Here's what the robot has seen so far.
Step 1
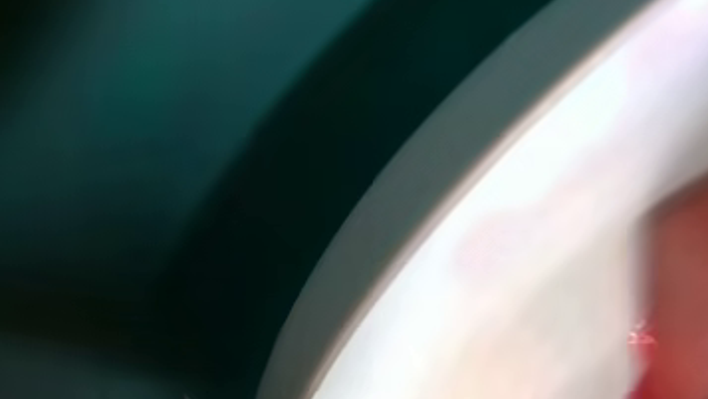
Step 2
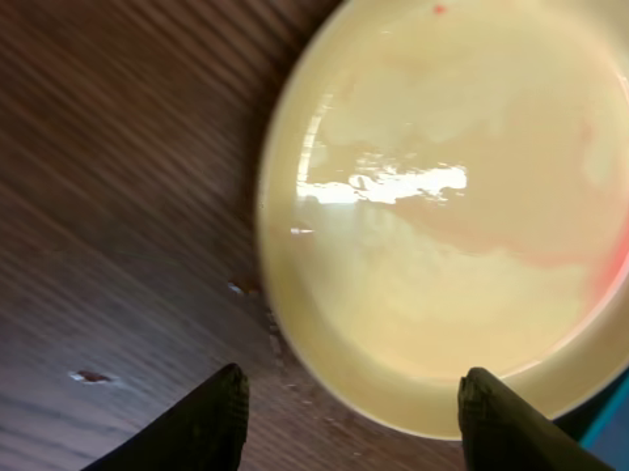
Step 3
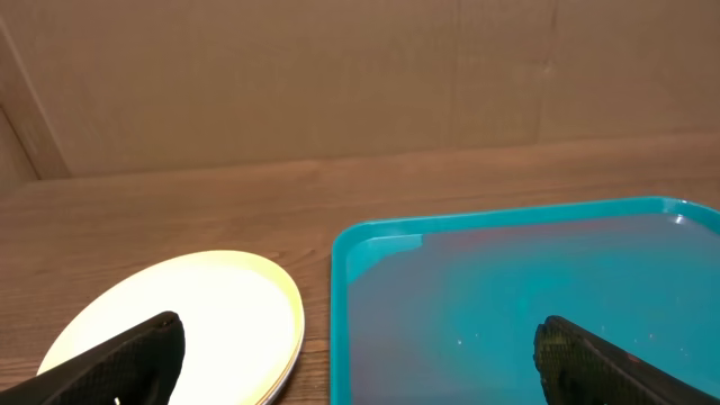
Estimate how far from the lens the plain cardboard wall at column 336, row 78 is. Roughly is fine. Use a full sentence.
The camera sees the plain cardboard wall at column 336, row 78 at a depth of 561mm.
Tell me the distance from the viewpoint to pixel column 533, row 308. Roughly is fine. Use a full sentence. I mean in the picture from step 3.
The camera's distance to pixel column 533, row 308 comes out to 306mm.
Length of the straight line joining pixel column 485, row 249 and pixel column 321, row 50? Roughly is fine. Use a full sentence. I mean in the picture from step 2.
The Euclidean distance from pixel column 485, row 249 to pixel column 321, row 50 measures 106mm.
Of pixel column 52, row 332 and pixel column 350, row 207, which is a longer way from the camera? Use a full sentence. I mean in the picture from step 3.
For pixel column 52, row 332 versus pixel column 350, row 207, the deeper object is pixel column 350, row 207.
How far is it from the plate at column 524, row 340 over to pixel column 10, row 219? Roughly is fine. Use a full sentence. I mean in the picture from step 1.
Taking depth into account, the plate at column 524, row 340 and pixel column 10, row 219 are 85mm apart.
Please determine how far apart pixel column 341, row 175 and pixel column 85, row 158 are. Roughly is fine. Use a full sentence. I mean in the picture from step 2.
The 3D distance between pixel column 341, row 175 and pixel column 85, row 158 comes to 87mm.
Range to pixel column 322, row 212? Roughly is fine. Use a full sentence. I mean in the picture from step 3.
By my estimate, pixel column 322, row 212 is 470mm from the camera.
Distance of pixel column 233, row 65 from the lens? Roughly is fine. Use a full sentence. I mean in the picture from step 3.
Seen from the camera, pixel column 233, row 65 lies at a depth of 546mm.
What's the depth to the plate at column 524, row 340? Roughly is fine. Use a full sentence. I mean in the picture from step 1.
The plate at column 524, row 340 sits 116mm from the camera.
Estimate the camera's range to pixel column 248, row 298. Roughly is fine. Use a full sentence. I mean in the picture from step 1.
The camera is separated from pixel column 248, row 298 by 95mm.
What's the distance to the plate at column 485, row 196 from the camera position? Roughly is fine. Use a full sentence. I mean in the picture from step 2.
From where the picture was taken, the plate at column 485, row 196 is about 175mm away.
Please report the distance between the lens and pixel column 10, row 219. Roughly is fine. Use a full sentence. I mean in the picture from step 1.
Pixel column 10, row 219 has a depth from the camera of 74mm.
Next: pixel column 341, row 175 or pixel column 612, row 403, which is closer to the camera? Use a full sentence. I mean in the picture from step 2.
In the depth comparison of pixel column 341, row 175 and pixel column 612, row 403, the closer one is pixel column 341, row 175.
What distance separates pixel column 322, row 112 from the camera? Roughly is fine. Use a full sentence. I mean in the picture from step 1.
The z-distance from the camera to pixel column 322, row 112 is 84mm.
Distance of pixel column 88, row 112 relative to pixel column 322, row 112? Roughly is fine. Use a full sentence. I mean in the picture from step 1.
The distance from pixel column 322, row 112 to pixel column 88, row 112 is 29mm.
